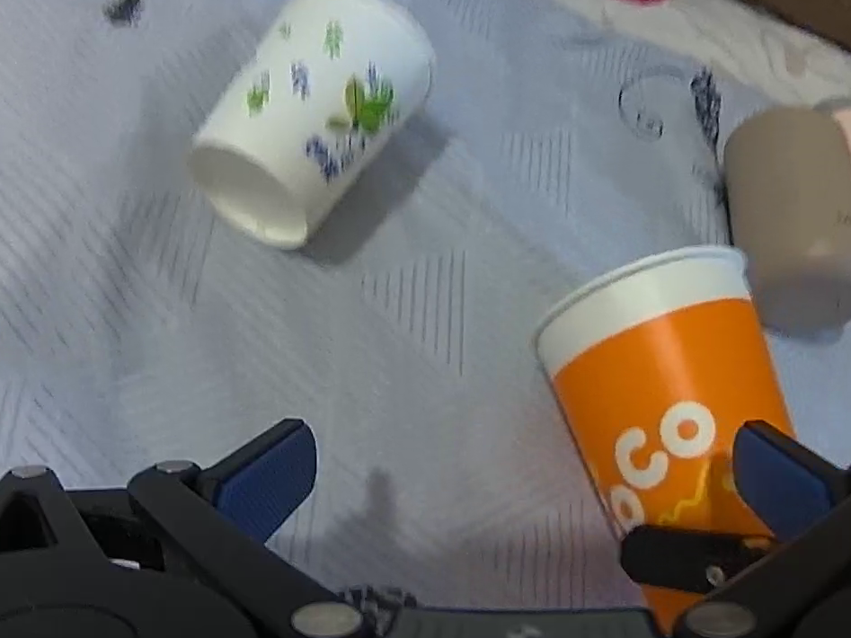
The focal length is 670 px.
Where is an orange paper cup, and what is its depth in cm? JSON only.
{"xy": [653, 358], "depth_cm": 19.2}
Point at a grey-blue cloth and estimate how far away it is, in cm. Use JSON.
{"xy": [14, 277], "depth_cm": 17.6}
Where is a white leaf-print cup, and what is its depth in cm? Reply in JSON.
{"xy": [339, 74], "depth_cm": 21.1}
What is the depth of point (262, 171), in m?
0.196
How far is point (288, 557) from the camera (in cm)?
18.6
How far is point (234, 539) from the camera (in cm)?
7.4
